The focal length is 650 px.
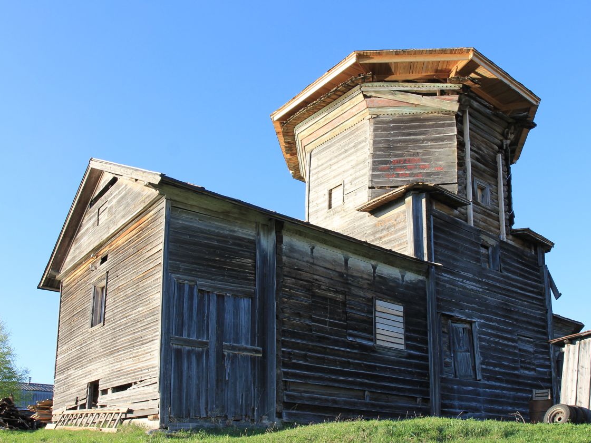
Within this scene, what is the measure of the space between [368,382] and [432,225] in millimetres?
5354

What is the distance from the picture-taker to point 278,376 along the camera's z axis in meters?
14.5

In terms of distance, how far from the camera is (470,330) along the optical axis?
19.4 m

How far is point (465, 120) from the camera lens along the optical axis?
21.4m

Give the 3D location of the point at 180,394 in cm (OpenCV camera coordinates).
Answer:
(-234, 352, 1323)

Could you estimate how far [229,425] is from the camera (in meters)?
13.6

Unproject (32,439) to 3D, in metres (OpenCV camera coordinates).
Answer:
(-5.55, 4.62, 13.82)

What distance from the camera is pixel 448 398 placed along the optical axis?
1793cm

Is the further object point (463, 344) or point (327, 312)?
point (463, 344)

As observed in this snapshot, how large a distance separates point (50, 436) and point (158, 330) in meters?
3.72

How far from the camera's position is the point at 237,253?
15088mm

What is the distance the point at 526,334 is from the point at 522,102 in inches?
316

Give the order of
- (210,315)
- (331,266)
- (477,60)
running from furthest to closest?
1. (477,60)
2. (331,266)
3. (210,315)

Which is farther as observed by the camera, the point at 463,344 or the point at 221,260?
the point at 463,344

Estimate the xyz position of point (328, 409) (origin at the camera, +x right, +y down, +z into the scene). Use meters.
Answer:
(0.78, 4.42, 15.29)

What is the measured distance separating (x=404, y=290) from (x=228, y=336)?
593 centimetres

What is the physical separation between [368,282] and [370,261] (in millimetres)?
608

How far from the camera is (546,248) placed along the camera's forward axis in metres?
22.8

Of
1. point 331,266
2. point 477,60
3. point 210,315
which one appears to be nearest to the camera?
point 210,315

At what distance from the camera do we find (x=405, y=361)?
56.8ft

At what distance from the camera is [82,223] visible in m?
20.0

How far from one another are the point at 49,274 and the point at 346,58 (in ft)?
39.7

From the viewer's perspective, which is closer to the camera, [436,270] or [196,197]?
[196,197]
